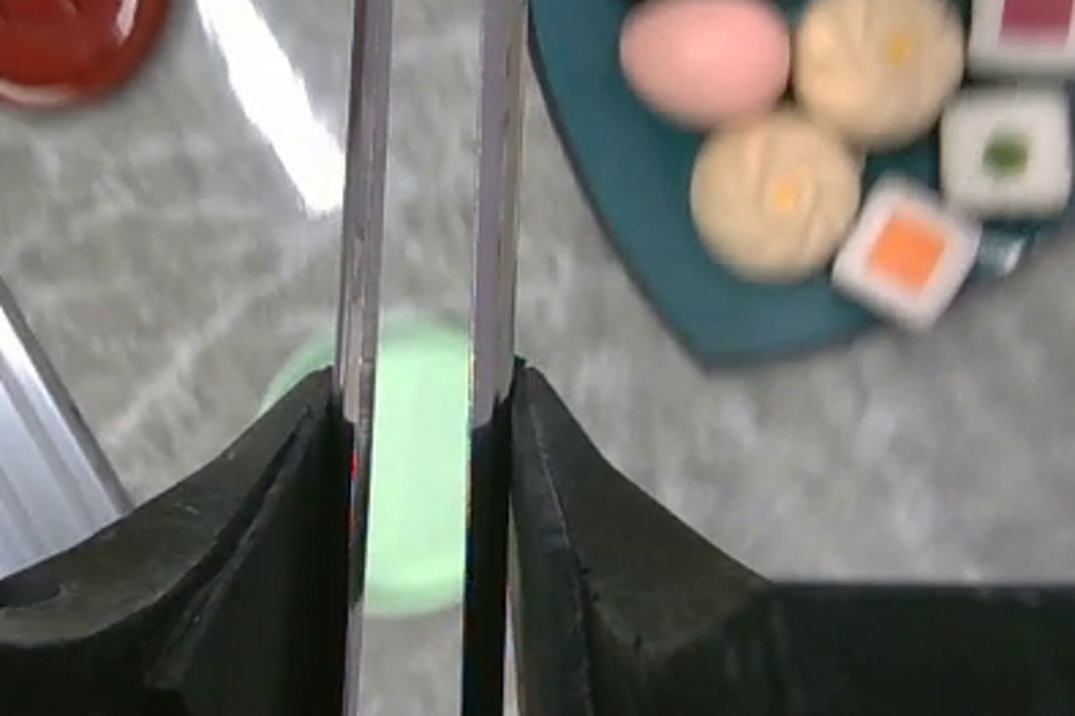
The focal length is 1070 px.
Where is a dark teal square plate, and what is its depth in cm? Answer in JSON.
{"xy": [630, 156], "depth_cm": 40.4}
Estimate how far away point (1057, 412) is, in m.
0.40
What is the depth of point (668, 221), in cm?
40.3
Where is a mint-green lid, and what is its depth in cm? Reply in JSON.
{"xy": [417, 537], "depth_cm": 43.1}
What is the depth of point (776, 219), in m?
0.37
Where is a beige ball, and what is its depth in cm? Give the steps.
Position in the image: (774, 181)
Opposite edges: (702, 149), (843, 242)
Apparent size = sqrt((843 - 702)^2 + (242 - 149)^2) = 169 px
Physical size: about 5.9 cm
Depth = focal length * physical size / apparent size = 1070 * 5.9 / 169 = 37.4 cm
